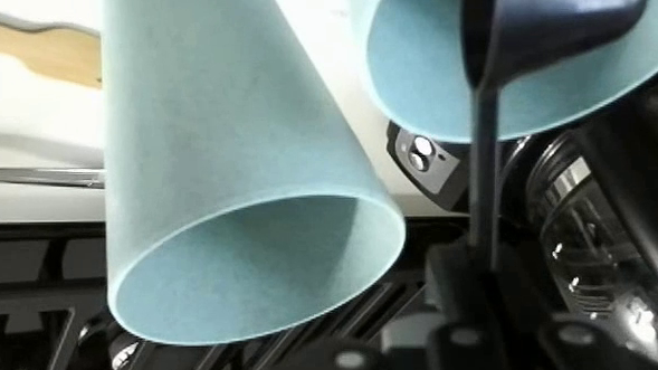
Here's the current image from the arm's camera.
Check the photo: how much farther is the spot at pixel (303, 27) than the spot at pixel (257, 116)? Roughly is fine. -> 14 cm
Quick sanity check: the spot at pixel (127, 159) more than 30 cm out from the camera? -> no
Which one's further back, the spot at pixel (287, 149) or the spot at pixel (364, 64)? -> the spot at pixel (287, 149)
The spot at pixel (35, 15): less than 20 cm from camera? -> no
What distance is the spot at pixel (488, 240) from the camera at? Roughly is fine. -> 16 cm
